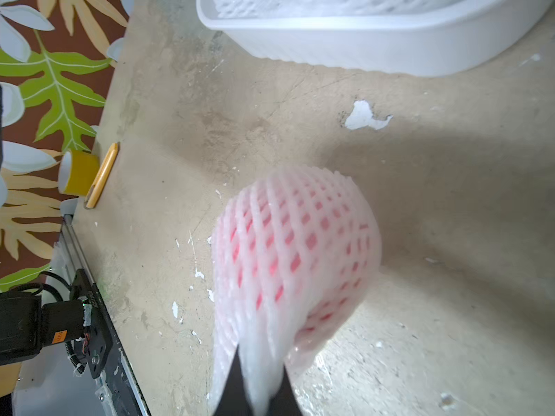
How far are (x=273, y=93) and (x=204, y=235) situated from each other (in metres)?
0.16

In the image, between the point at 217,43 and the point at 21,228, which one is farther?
the point at 21,228

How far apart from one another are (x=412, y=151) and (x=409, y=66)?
0.05 metres

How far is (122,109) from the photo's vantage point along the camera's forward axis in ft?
1.40

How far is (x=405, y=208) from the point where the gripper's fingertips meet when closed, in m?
0.12

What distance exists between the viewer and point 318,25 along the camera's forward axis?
13.3 centimetres

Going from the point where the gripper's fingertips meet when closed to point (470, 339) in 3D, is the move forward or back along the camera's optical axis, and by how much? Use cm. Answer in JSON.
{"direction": "forward", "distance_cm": 4.1}

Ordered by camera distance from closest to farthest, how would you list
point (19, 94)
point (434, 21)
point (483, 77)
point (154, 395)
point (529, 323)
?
1. point (434, 21)
2. point (529, 323)
3. point (483, 77)
4. point (154, 395)
5. point (19, 94)

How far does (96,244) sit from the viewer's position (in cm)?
42.8

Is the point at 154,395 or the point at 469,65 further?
the point at 154,395

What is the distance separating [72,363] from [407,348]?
1.903 feet

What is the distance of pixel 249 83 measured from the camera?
24.6 centimetres

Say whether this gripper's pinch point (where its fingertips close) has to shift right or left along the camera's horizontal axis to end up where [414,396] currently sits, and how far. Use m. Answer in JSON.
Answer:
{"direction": "right", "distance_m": 0.088}

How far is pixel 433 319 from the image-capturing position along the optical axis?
0.14m

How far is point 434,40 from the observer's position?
11.8 centimetres

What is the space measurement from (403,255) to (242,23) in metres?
0.18

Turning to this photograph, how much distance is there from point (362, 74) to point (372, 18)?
0.234ft

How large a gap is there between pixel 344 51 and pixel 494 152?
0.331 feet

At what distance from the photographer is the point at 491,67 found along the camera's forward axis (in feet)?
0.47

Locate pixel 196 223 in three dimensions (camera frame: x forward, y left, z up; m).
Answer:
(0.269, 0.097, -0.017)

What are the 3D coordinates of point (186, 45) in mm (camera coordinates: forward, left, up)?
(327, 134, 219)

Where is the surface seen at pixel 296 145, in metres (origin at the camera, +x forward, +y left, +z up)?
(0.208, -0.015, 0.051)

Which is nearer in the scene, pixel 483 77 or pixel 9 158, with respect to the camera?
pixel 483 77

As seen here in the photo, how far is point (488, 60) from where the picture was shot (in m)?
0.14

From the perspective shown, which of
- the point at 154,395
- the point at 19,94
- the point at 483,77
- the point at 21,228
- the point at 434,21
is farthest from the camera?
the point at 21,228

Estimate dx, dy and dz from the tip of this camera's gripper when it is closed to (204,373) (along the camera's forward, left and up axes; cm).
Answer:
(14.1, 6.7, -10.9)

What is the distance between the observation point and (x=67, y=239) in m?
0.53
